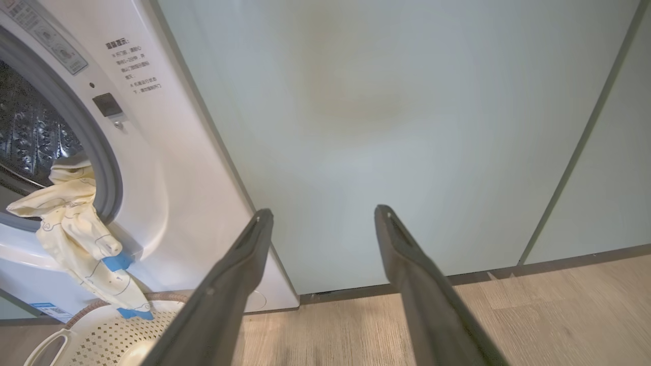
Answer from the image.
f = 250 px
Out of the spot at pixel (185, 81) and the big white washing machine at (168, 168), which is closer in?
It's the spot at pixel (185, 81).

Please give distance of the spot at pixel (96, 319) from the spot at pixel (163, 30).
Around 0.586 meters.

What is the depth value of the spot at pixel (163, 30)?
About 0.205 meters from the camera.

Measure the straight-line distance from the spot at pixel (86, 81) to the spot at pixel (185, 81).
It comes to 0.111 meters.

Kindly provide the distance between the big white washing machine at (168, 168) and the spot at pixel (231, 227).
Roughly 0.118 meters.

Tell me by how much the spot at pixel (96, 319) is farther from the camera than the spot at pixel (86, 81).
by 0.236 meters

